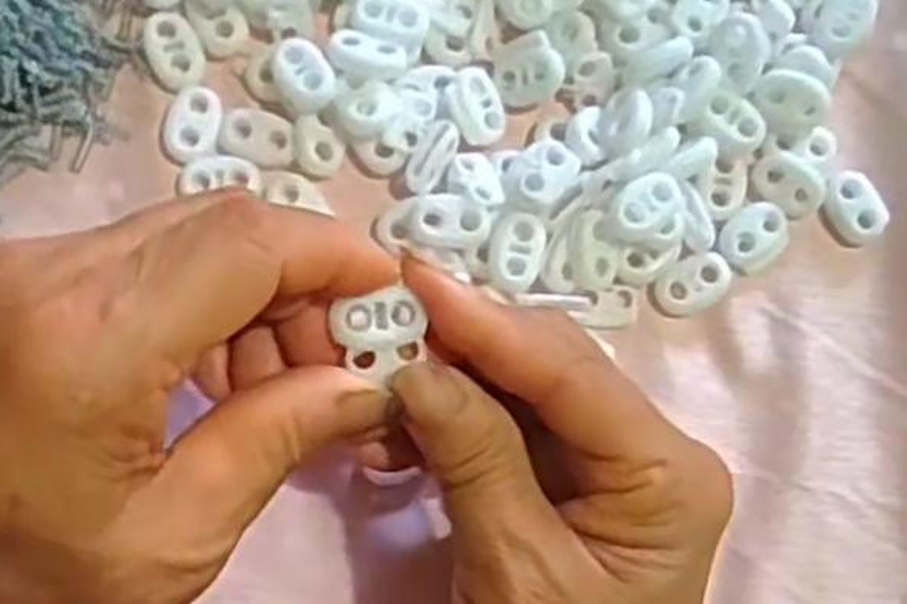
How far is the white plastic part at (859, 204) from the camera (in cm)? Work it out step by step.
Edge pixels: (832, 177), (872, 240)
Physical size ≈ 2.2 cm
Size in pixels = √((872 − 832)² + (240 − 177)²) = 75 px
Focal length ≈ 1150 px
Depth = focal length × physical size / size in pixels = 1150 × 2.2 / 75 = 33.7 cm
